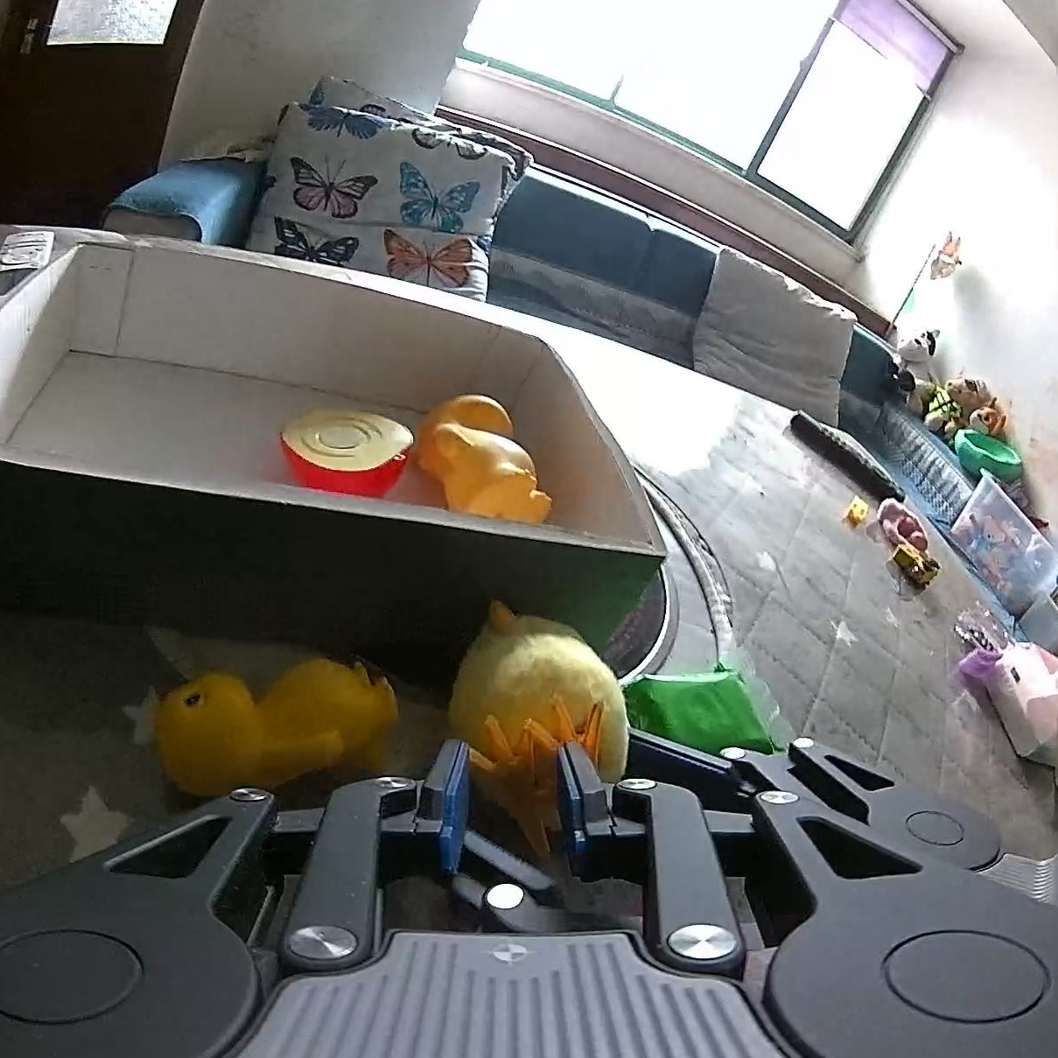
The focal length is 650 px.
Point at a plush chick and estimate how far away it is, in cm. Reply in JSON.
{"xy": [537, 684], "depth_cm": 16.6}
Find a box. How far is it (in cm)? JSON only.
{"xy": [262, 551], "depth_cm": 18.7}
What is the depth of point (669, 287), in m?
1.811
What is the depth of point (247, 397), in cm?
31.2
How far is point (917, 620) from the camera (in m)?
0.452
